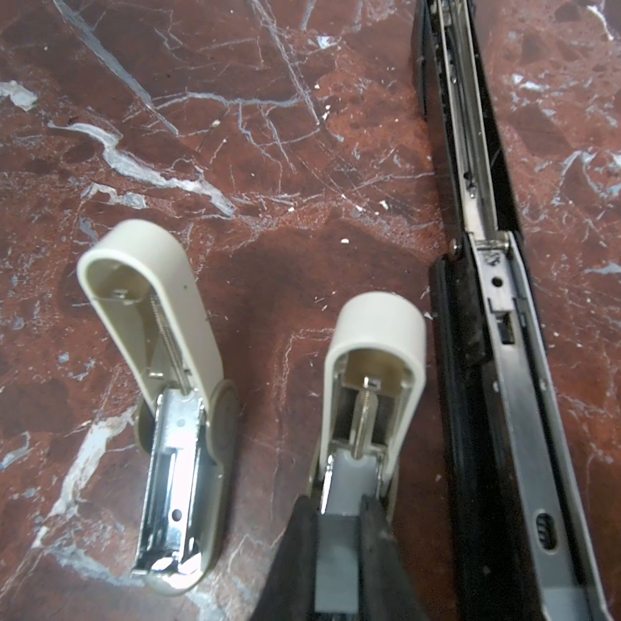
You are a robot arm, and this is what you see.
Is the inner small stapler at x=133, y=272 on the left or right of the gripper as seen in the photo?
left
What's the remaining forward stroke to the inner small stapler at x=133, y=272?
The inner small stapler at x=133, y=272 is 2.5 cm ahead.
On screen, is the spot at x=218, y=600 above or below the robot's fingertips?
The spot at x=218, y=600 appears below the robot's fingertips in the photo.
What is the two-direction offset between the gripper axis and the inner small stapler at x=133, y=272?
Shift 5.1 cm left and 5.5 cm up.
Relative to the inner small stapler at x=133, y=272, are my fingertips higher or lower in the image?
The fingertips are lower in the image.
